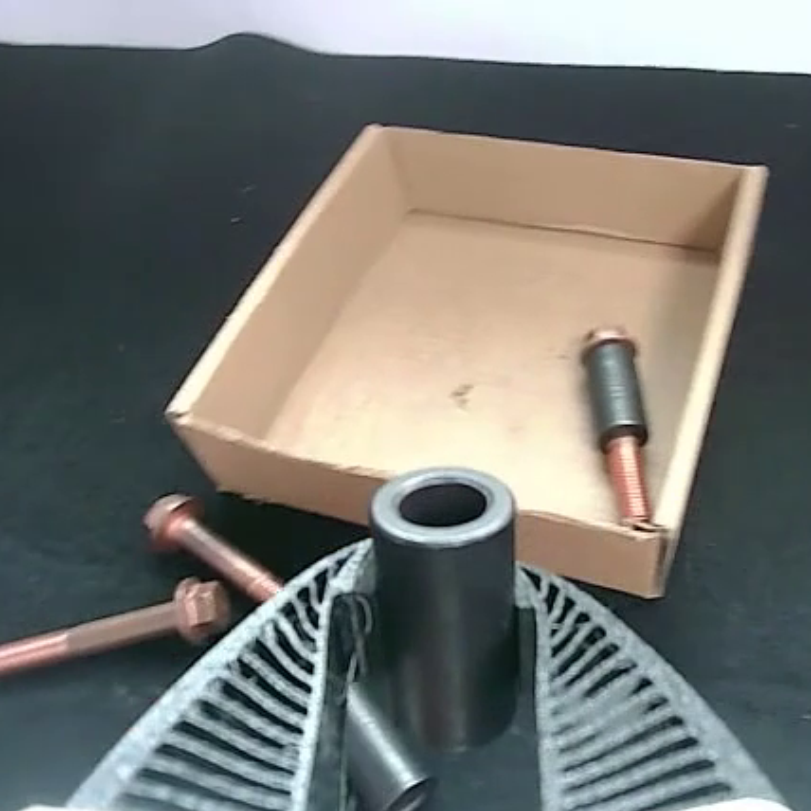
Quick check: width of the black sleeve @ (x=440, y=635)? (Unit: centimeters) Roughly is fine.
2 cm

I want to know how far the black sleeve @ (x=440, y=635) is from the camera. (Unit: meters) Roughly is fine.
0.11 m

